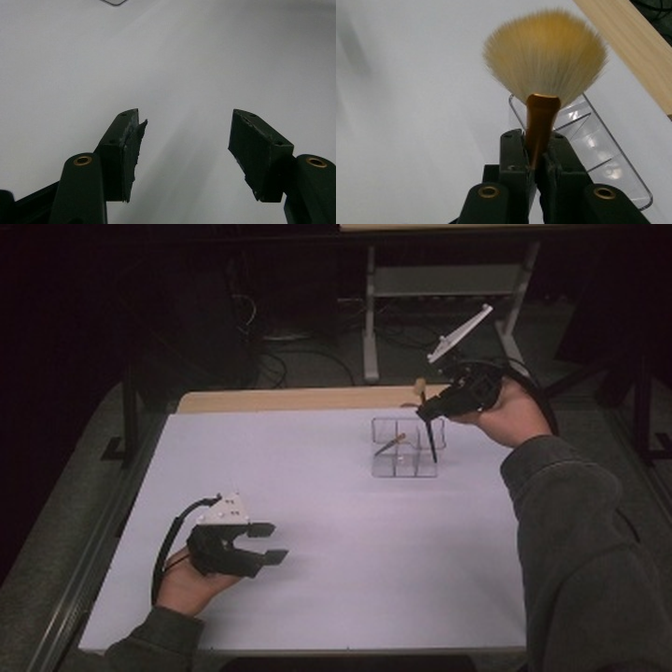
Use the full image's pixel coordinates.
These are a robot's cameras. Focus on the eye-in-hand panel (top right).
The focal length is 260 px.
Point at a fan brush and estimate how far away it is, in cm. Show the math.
Location: (542, 72)
Edge pixels: (517, 97), (604, 60)
Size in pixels = √((604 - 517)² + (97 - 60)²) = 95 px
Physical size ≈ 2.9 cm
Depth = focal length × physical size / size in pixels = 260 × 2.9 / 95 = 7.9 cm
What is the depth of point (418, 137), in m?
0.316
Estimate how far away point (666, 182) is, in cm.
30.1
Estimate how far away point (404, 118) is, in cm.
32.4
